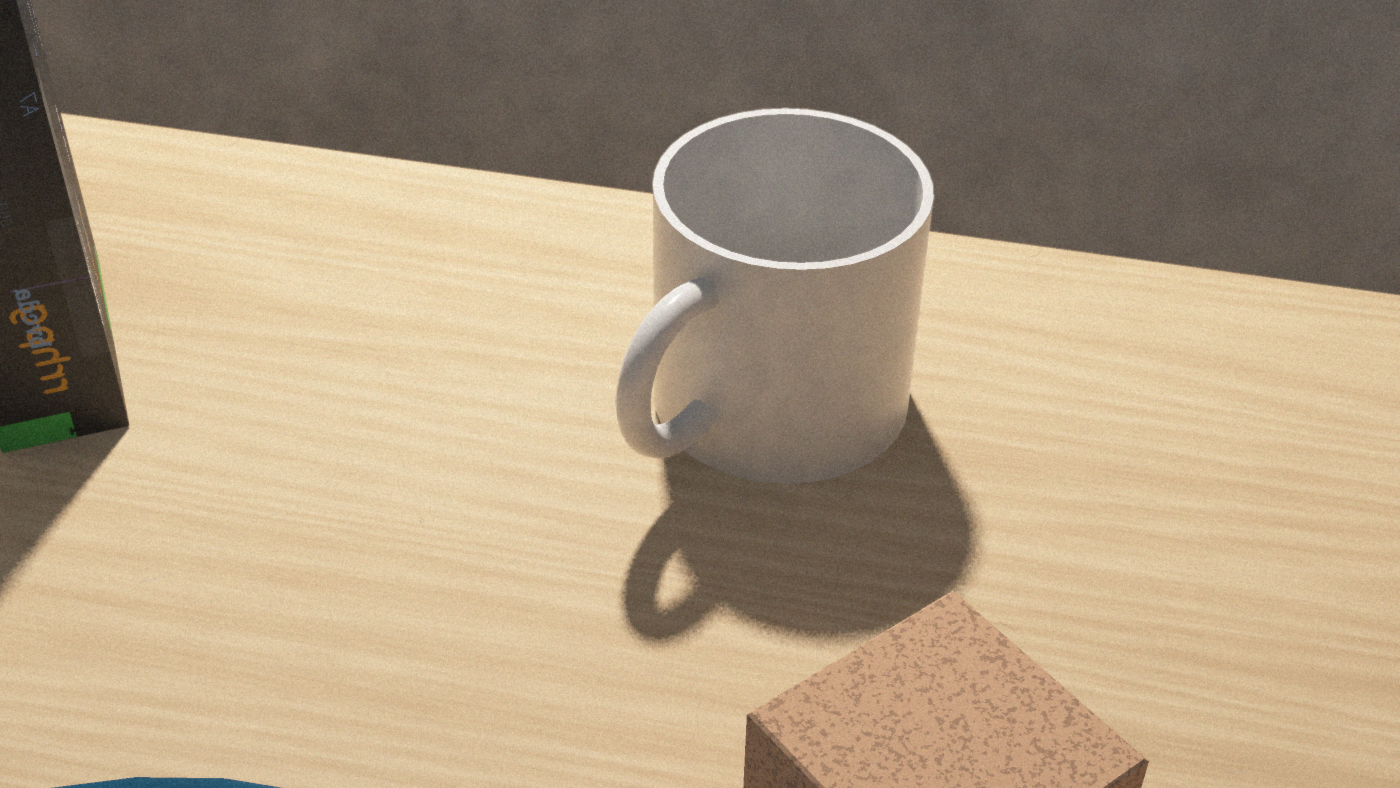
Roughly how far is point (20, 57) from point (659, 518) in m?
0.220

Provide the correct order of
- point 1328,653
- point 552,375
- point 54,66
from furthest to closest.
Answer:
point 54,66
point 552,375
point 1328,653

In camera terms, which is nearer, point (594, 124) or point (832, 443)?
point (832, 443)

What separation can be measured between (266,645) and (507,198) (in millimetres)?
222

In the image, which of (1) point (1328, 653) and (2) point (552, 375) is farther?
(2) point (552, 375)

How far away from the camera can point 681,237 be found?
50.8 cm

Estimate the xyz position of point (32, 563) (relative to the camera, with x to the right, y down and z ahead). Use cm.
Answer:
(-19.4, 4.9, 52.0)

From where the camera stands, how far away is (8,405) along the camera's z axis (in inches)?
21.40

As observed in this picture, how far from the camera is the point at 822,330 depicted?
0.510 m

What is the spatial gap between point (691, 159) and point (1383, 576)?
0.239m

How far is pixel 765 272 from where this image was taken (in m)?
0.497

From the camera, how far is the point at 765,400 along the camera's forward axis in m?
0.528

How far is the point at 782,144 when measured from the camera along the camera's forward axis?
1.843 ft

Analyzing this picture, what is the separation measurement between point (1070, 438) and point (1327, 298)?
0.125m

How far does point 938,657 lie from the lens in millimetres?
401

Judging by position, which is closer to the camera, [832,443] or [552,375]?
[832,443]

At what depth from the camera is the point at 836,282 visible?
1.640 feet

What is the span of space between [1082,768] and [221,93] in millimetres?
786

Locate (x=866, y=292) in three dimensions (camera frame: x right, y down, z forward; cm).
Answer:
(4.7, -2.9, 50.7)

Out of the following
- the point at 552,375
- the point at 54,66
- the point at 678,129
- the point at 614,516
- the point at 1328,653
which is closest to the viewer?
the point at 1328,653

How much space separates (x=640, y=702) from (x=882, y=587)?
0.266 ft

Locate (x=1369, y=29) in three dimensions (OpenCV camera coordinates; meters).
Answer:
(0.321, -0.175, 0.859)

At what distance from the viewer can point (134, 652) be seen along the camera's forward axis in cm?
49.6
